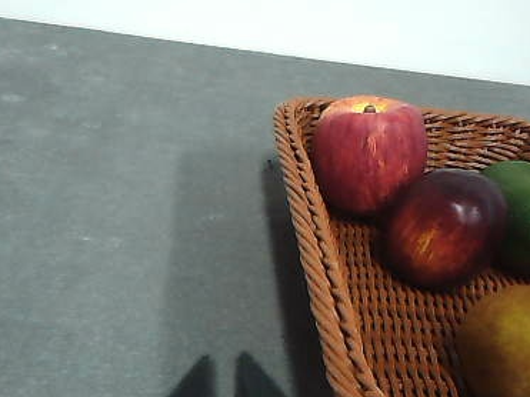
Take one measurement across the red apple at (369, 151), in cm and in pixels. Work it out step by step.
Real size ~ 7.3 cm
Opposite edges: (369, 96), (369, 213)
Size in pixels = 213 - 96 = 117 px
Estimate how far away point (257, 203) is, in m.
0.43
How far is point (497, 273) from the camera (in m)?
0.37
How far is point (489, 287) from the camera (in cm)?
36.0
